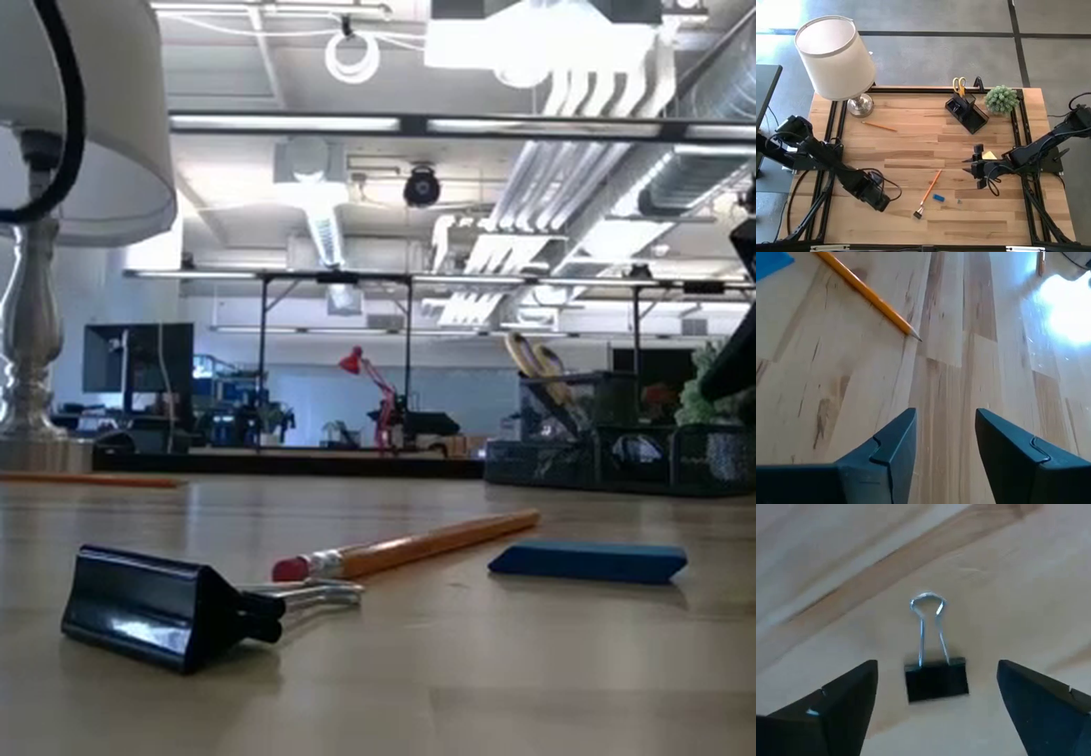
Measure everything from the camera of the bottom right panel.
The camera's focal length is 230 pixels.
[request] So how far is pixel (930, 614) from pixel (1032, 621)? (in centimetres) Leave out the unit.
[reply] 6
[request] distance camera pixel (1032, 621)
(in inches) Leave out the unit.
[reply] 5
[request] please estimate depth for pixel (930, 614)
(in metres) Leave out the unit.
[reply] 0.12
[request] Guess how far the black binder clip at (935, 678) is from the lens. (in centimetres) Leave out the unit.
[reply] 14
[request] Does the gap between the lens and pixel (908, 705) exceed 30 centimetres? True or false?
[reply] False.
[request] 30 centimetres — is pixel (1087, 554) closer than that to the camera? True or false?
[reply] True.
